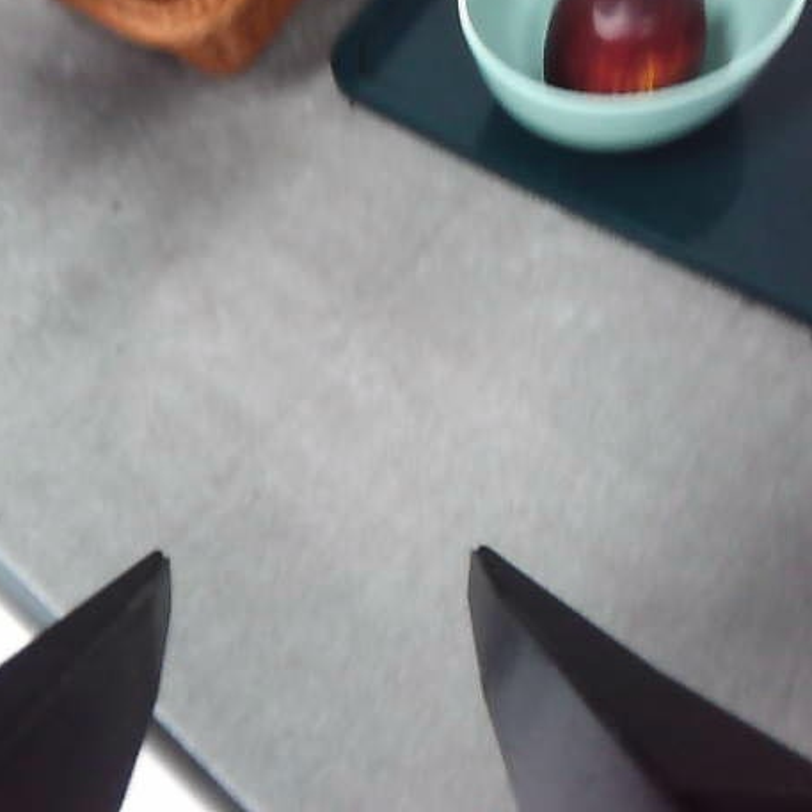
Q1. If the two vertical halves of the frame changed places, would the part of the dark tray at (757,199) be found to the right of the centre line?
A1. no

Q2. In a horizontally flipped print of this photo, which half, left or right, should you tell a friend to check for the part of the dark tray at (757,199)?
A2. left

